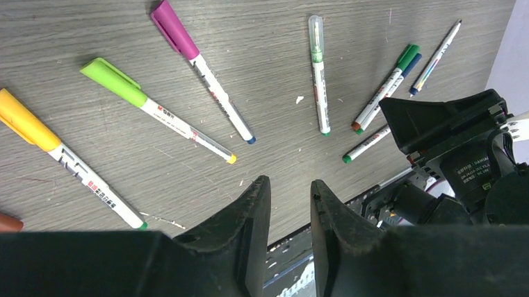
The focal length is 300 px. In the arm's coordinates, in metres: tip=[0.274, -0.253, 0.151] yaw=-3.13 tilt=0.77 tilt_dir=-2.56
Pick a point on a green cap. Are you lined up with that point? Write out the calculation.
Green cap: pixel (98, 70)
Going straight down, the gripper lands at: (185, 107)
Offset right in the image ≈ -0.054 m
Offset up in the image ≈ 0.041 m
Image right, in the arm's axes = (cos(yaw), sin(yaw)) = (cos(-3.13), sin(-3.13)) = (-1.000, -0.012)
Image up, in the arm's axes = (-sin(yaw), cos(yaw)) = (0.012, -1.000)
Move = offset right × image right + offset up × image up = -0.054 × (-1.000, -0.012) + 0.041 × (0.012, -1.000) = (0.054, -0.040) m
Goal = tip + move = (0.274, -0.253) + (0.054, -0.040) = (0.328, -0.293) m
Length of the move = √(0.054² + (-0.040)²) = 0.067 m
Lined up (within 0.02 m)? 0.067 ≥ 0.02, so no
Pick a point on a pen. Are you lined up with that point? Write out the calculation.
Pen: pixel (164, 17)
Going straight down, the gripper lands at: (185, 107)
Offset right in the image ≈ -0.008 m
Offset up in the image ≈ 0.069 m
Image right, in the arm's axes = (cos(yaw), sin(yaw)) = (cos(-3.13), sin(-3.13)) = (-1.000, -0.012)
Image up, in the arm's axes = (-sin(yaw), cos(yaw)) = (0.012, -1.000)
Move = offset right × image right + offset up × image up = -0.008 × (-1.000, -0.012) + 0.069 × (0.012, -1.000) = (0.009, -0.069) m
Goal = tip + move = (0.274, -0.253) + (0.009, -0.069) = (0.283, -0.322) m
Length of the move = √(0.009² + (-0.069)²) = 0.070 m
Lined up (within 0.02 m)? 0.070 ≥ 0.02, so no
